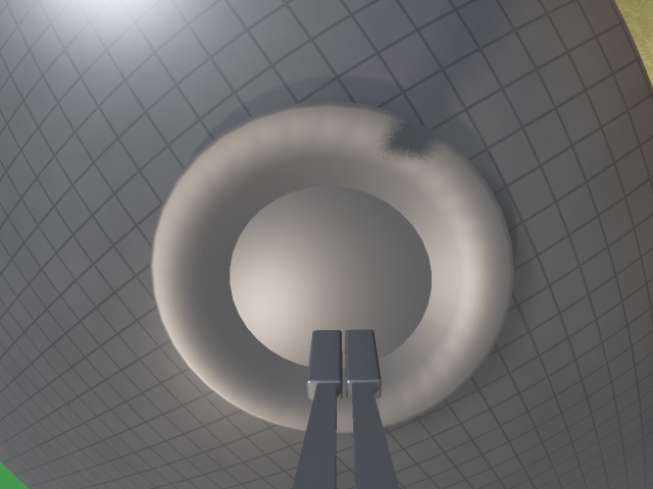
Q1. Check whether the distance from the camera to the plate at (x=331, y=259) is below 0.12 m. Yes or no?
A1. no

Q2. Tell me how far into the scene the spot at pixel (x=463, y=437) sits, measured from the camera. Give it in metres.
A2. about 0.280 m

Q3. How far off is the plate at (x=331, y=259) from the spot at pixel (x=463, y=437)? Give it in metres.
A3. about 0.190 m

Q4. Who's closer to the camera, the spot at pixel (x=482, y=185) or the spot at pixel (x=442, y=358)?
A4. the spot at pixel (x=482, y=185)

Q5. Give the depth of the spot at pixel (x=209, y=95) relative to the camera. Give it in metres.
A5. about 0.205 m

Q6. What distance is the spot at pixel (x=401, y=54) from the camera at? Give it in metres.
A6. about 0.192 m

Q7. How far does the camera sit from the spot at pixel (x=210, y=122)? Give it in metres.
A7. about 0.210 m

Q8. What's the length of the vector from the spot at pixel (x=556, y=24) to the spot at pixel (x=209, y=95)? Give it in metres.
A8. about 0.206 m

